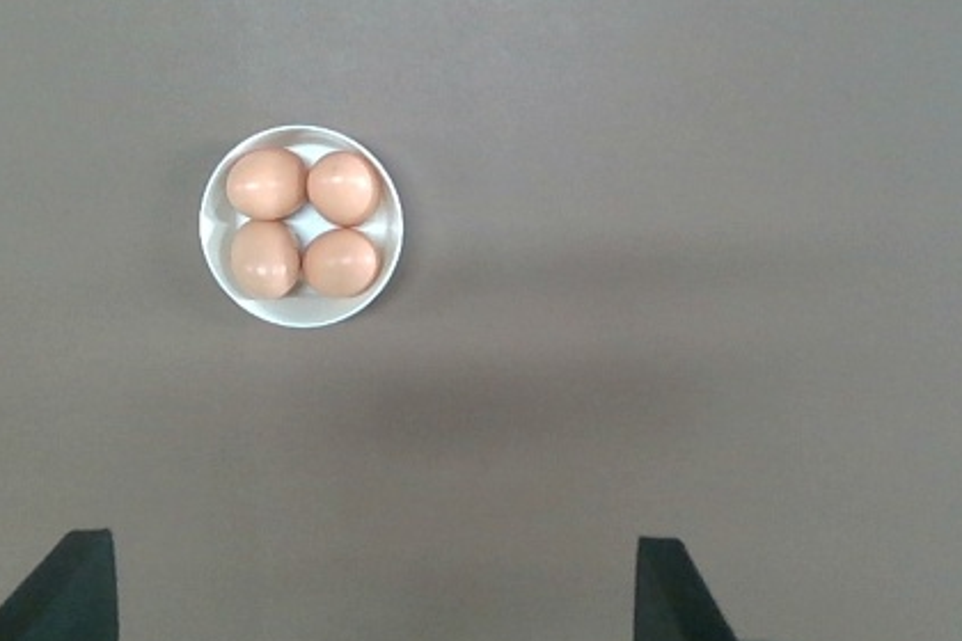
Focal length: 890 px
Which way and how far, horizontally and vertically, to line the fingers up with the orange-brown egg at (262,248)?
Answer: Left: 9 centimeters, then up: 1 centimeter
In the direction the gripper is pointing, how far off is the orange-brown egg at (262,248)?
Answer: 36 centimeters
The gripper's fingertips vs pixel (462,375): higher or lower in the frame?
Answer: Lower
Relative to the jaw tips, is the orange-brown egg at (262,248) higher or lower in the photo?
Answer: Higher
